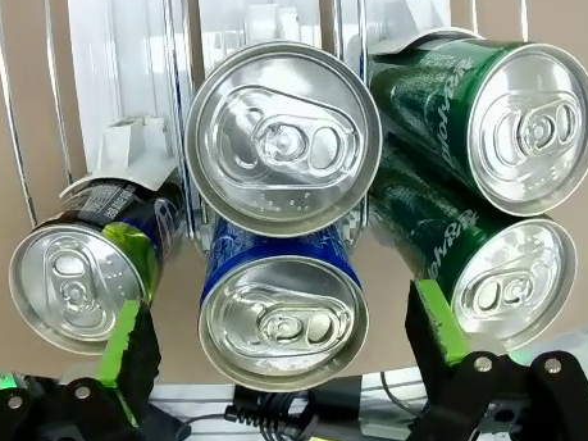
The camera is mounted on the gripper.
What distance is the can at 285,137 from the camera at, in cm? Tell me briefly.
About 11.7 cm.
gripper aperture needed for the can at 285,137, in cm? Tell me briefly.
I'd estimate 5.0 cm.
